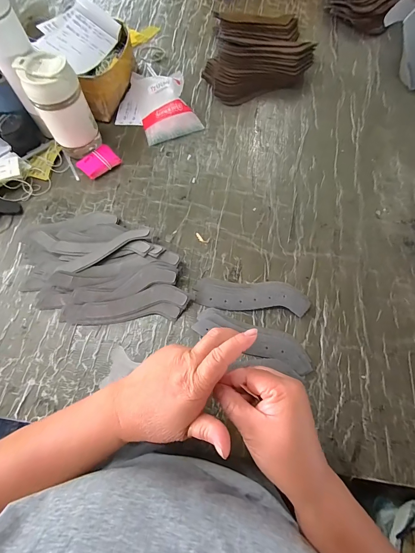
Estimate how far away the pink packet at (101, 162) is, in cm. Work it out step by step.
Opposite edges: (83, 173), (114, 152)
True size: about 7.1 cm
Size in the image = sqrt((114 - 83)^2 + (173 - 152)^2) = 37 px
Focal length: about 280 px
Depth = focal length * true size / size in the image = 280 * 7.1 / 37 = 53.7 cm
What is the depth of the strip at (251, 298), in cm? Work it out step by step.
Opposite edges: (194, 290), (309, 302)
True size: about 17.9 cm
Size in the image = sqrt((309 - 194)^2 + (302 - 290)^2) = 116 px
Depth = focal length * true size / size in the image = 280 * 17.9 / 116 = 43.2 cm
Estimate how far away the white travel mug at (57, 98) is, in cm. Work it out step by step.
Opposite edges: (34, 51), (86, 154)
True size: about 20.4 cm
Size in the image = sqrt((86 - 34)^2 + (154 - 51)^2) = 115 px
Depth = focal length * true size / size in the image = 280 * 20.4 / 115 = 49.7 cm
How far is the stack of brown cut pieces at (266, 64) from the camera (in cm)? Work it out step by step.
Opposite edges: (207, 60), (314, 59)
True size: about 24.1 cm
Size in the image = sqrt((314 - 207)^2 + (60 - 59)^2) = 107 px
Depth = focal length * true size / size in the image = 280 * 24.1 / 107 = 63.1 cm
